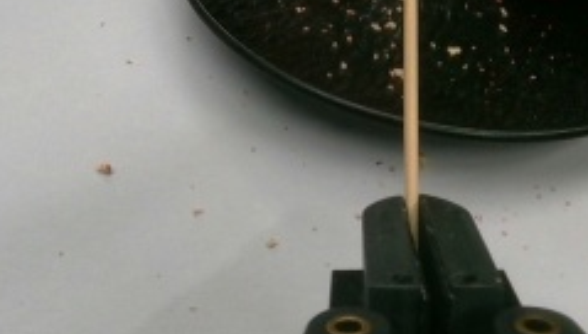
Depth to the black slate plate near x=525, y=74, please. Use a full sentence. The distance between the lens and the black slate plate near x=525, y=74 is 0.181 metres.
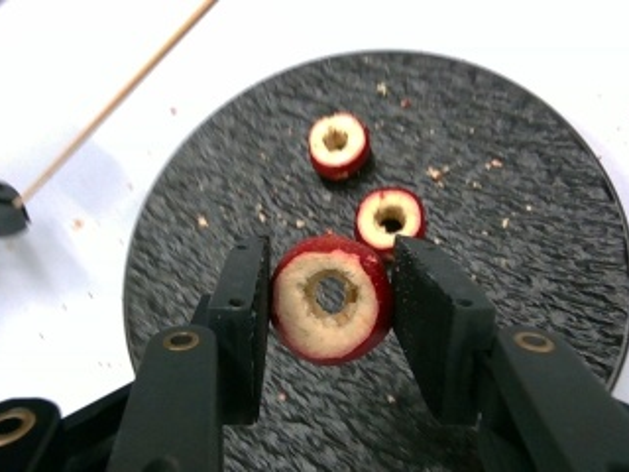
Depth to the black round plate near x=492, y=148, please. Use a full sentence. The distance between the lens and the black round plate near x=492, y=148 is 0.189 metres.
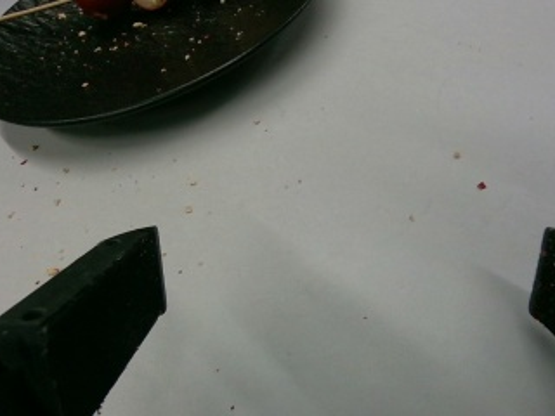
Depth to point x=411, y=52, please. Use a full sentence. The distance between the lens and point x=411, y=52 is 0.168 metres.
